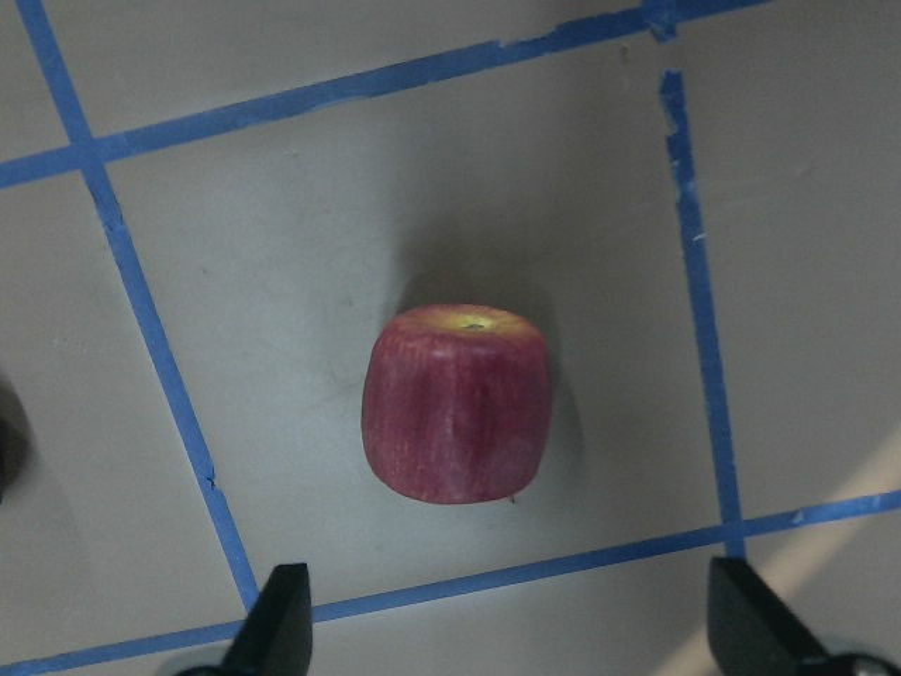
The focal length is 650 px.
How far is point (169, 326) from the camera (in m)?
0.287
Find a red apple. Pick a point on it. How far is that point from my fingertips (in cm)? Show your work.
Where the fingertips would meet: at (504, 574), depth: about 16.0 cm
Red apple: at (458, 379), depth: about 22.6 cm
Forward = object depth - fingertip depth = 22.6 - 16.0 = 6.6 cm
Right of the fingertips: about -1.1 cm
Down from the fingertips: about -4.4 cm
Total distance = sqrt(forward^2 + right^2 + down^2) = sqrt(6.6^2 + (-1.1)^2 + (-4.4)^2) = 8.0 cm
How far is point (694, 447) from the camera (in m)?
0.306
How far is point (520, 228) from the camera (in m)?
0.277
